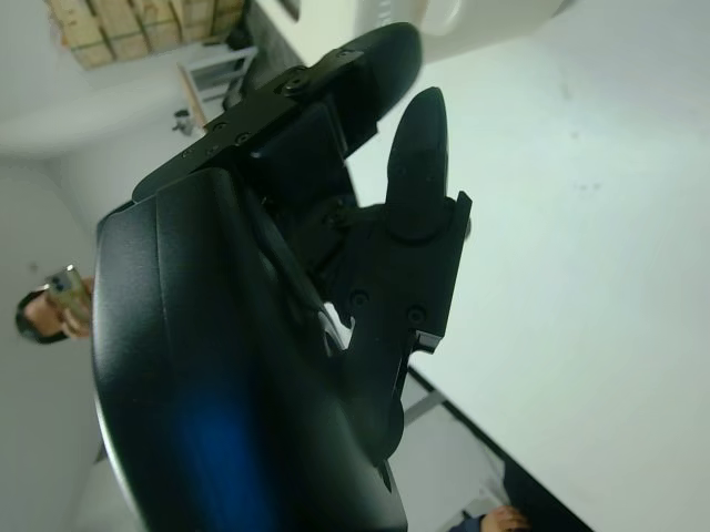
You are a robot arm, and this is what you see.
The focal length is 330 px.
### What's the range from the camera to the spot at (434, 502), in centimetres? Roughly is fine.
138 cm, roughly.

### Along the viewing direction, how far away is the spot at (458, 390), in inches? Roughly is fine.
I'd estimate 24 in.

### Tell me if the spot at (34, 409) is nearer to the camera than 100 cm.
No

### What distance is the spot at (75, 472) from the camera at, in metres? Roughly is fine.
2.62 m or so.

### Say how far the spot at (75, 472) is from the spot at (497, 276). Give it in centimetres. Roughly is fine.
That's roughly 371 cm.

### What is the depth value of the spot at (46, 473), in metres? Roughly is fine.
It's 2.39 m away.

